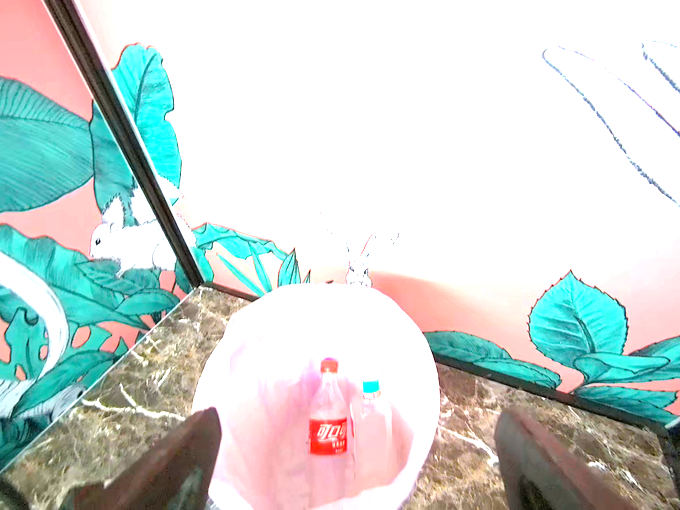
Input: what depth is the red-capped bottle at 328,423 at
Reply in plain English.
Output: From the viewpoint of this photo, the red-capped bottle at 328,423 is 427 mm away.
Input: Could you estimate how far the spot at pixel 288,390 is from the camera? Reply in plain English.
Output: The distance between the lens and the spot at pixel 288,390 is 477 mm.
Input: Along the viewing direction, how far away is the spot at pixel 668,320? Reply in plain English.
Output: From the lens, the spot at pixel 668,320 is about 419 mm away.
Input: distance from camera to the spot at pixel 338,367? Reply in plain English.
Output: The image puts the spot at pixel 338,367 at a depth of 488 mm.
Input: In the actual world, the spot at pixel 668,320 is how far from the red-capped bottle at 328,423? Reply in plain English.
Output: From the spot at pixel 668,320 to the red-capped bottle at 328,423 it is 554 mm.
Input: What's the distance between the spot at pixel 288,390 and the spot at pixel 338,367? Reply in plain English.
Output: Measured in 3D, the distance from the spot at pixel 288,390 to the spot at pixel 338,367 is 90 mm.
